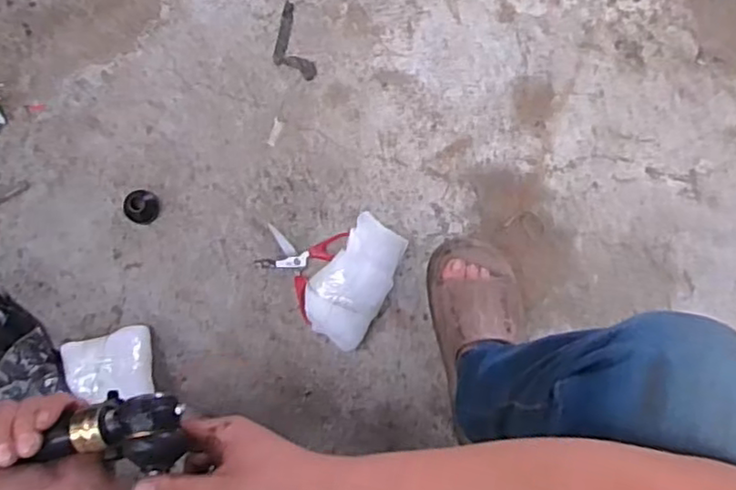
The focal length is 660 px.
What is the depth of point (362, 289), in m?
0.79
